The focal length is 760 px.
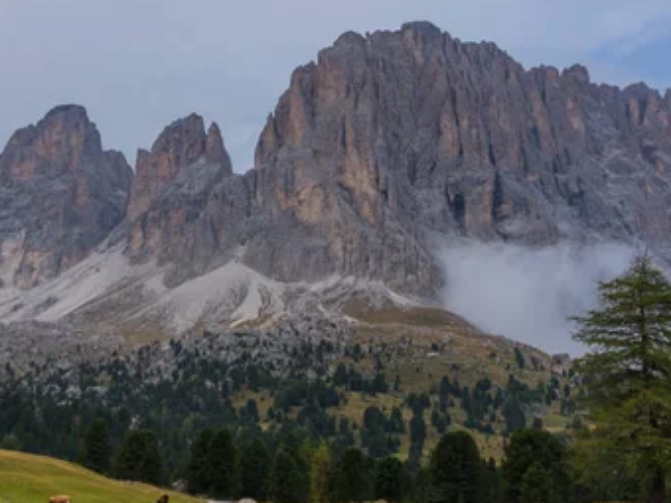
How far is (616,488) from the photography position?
153 ft

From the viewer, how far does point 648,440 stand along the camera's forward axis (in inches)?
1560

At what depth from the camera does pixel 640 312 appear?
43404 mm

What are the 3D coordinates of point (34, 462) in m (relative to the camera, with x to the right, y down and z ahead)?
(-26.95, 18.87, 68.34)

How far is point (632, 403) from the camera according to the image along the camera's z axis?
40513mm

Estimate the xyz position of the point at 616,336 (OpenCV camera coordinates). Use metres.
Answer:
(15.83, 4.76, 43.76)

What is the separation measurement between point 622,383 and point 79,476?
48563mm

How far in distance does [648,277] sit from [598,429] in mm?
9177

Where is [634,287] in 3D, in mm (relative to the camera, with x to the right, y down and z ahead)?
(16665, 1954, 43249)

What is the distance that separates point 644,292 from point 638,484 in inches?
483

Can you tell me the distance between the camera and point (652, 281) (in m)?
44.5

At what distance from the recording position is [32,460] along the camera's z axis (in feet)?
227

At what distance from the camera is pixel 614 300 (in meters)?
44.5

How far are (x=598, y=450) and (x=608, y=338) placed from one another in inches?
246

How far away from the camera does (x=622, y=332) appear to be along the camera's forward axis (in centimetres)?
4367

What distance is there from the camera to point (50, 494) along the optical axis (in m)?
56.0

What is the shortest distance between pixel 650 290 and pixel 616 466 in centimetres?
976
